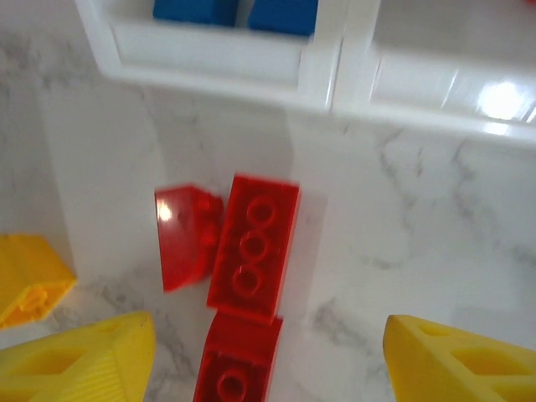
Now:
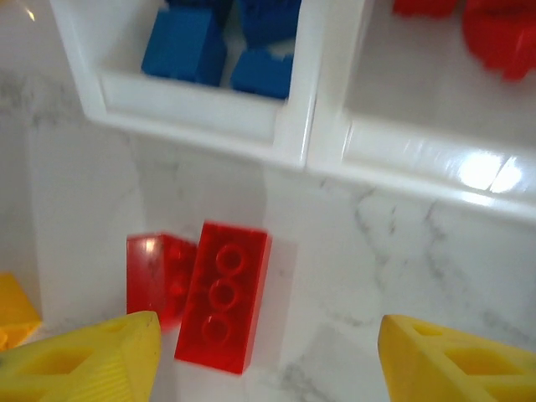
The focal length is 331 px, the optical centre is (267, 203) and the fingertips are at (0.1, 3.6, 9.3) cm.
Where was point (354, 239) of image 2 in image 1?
[381, 184]
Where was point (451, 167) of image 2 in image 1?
[485, 100]
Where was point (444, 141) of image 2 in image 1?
[478, 72]
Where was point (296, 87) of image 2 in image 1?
[322, 22]
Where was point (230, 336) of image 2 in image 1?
[261, 285]
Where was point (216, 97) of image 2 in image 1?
[234, 40]
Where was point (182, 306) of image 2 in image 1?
[213, 255]
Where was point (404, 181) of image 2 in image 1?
[433, 119]
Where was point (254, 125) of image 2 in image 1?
[277, 67]
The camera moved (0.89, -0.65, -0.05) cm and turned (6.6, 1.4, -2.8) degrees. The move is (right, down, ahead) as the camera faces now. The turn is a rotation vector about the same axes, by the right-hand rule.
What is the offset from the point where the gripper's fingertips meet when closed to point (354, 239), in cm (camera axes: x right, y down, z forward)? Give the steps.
In image 1: (381, 184)
Lens distortion: small
Corrected for the turn = (381, 184) rotated by (-6.6, -1.4, 2.8) degrees = (372, 228)
Disparity in x = 372 - 354 = 18 px
Pixels from centre = 372 - 267 = 105 px
Depth = (focal length * move right - pixels from centre * move ahead) / disparity = (331 * 0.89 - 105 * (-0.05)) / 18 = (294.59 - (-5.25)) / 18 = 299.84 / 18 = 16.7 cm
Right of the camera = (x - centre x) * depth / focal length = (354 - 267) * 16.7 / 331 = 4.4 cm
Down from the camera = (y - centre y) * depth / focal length = (239 - 203) * 16.7 / 331 = 1.8 cm
From the fingertips = (right, down, depth) - fingertips = (4.4, 1.8, 16.7) - (0.1, 3.6, 9.3) = (4.3, -1.8, 7.4) cm
Between the fingers? no
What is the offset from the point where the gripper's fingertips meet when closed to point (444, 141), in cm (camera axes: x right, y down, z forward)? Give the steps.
In image 1: (478, 72)
Lens distortion: small, but the point shifts too little to triangulate reliably
Estimated depth ~ 12.7 cm
Right of the camera = (x - centre x) * depth / focal length = (444 - 267) * 12.7 / 331 = 6.8 cm
Down from the camera = (y - centre y) * depth / focal length = (141 - 203) * 12.7 / 331 = -2.4 cm
From the fingertips = (right, down, depth) - fingertips = (6.8, -2.4, 12.7) - (0.1, 3.6, 9.3) = (6.7, -6.0, 3.4) cm
Between the fingers? no
